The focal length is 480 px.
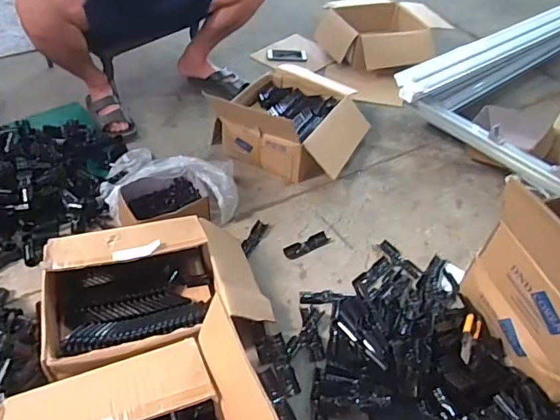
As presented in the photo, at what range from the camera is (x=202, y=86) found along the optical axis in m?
1.677

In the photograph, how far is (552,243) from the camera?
2.541 feet

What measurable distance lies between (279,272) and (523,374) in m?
0.547

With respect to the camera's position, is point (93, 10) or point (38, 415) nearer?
point (38, 415)

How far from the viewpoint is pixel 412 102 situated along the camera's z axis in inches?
56.16

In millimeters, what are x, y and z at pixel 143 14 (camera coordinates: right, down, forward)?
(-419, -600, 1457)

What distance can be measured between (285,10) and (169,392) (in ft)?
6.532

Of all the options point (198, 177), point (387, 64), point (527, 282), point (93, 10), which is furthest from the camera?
point (387, 64)

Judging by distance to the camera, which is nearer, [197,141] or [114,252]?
[114,252]

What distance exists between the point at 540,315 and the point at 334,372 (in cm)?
39.5

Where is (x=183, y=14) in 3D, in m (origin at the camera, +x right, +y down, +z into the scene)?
(-0.315, -0.633, 1.544)

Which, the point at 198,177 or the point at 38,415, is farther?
the point at 198,177

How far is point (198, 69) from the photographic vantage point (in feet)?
5.238

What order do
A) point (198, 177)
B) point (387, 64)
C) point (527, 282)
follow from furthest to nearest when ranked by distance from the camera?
point (387, 64) → point (198, 177) → point (527, 282)

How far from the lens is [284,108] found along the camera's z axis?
144.9cm

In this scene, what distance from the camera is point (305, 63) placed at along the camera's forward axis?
1878mm

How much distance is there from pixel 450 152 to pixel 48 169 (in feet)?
3.730

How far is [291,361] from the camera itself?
0.952 meters

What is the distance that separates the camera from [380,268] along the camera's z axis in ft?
3.755

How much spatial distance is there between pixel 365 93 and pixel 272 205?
2.536ft

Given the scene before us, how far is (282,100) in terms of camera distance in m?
1.471

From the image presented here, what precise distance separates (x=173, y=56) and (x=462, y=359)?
134.7 cm

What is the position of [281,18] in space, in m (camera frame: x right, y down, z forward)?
(0.010, -0.914, 2.275)
